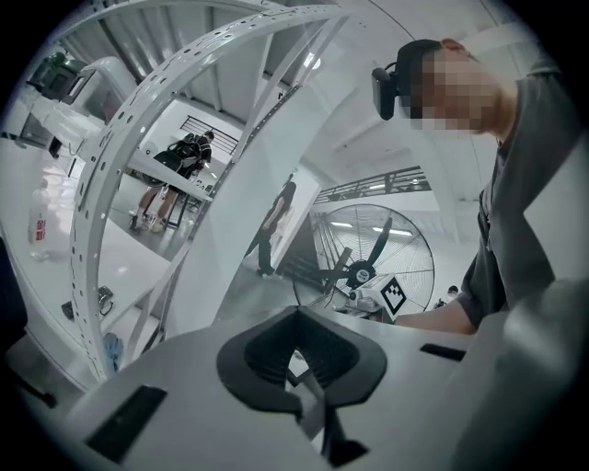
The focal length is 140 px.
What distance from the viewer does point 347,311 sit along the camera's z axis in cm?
24.3

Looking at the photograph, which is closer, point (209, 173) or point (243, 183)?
point (243, 183)

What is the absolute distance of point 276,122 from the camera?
53.5cm

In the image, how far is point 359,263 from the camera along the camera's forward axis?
0.68 metres

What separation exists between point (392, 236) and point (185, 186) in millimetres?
898

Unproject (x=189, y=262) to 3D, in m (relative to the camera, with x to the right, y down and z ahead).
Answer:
(-0.447, 0.115, 0.500)

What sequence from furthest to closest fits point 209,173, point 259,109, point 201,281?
point 209,173 > point 201,281 > point 259,109

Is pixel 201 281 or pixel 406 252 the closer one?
pixel 201 281

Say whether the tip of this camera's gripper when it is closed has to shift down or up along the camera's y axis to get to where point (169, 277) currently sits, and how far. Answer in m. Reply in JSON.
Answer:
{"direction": "down", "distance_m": 0.125}

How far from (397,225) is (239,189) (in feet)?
2.64

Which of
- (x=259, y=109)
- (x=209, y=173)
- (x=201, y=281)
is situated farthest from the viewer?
(x=209, y=173)

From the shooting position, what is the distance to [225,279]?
56.2 centimetres

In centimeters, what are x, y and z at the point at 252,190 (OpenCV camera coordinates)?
(-17.7, -18.7, 55.3)

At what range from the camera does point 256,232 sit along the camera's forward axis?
586 mm

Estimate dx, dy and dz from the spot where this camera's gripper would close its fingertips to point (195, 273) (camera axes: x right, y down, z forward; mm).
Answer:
(-437, 112, 405)

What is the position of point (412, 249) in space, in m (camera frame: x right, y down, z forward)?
(0.611, 0.074, 0.594)

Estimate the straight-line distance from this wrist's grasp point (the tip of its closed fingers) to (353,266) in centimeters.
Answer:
65.4

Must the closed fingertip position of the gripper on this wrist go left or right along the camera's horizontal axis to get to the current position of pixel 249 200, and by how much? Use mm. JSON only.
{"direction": "left", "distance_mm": 196}

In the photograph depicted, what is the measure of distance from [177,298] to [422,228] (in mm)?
4432

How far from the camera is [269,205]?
588mm

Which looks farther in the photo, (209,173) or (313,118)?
(209,173)

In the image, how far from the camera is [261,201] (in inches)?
22.56

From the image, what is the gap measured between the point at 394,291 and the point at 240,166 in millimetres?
640

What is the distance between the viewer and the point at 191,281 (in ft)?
1.68

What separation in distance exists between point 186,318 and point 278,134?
978 mm

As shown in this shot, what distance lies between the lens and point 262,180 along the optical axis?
561 mm

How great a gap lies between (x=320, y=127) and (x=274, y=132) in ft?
0.84
